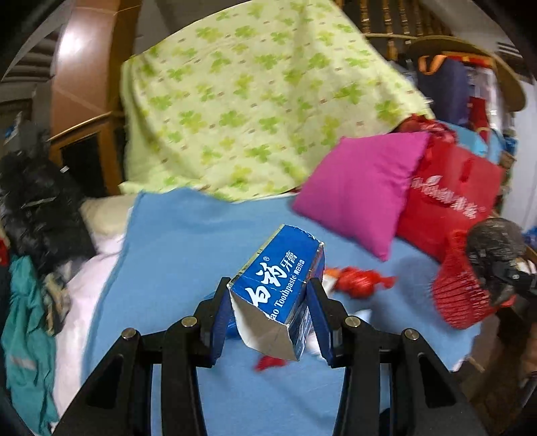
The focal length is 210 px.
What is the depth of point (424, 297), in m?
0.341
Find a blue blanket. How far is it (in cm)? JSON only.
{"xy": [185, 238], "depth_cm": 54.9}
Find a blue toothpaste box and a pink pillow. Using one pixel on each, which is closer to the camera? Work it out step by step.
Blue toothpaste box: pixel (267, 291), depth ~ 10.7 cm
Pink pillow: pixel (355, 193), depth ~ 49.5 cm
Comparison: 10.7 < 49.5
Answer: blue toothpaste box
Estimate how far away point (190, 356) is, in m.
0.062
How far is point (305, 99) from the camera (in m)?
0.789
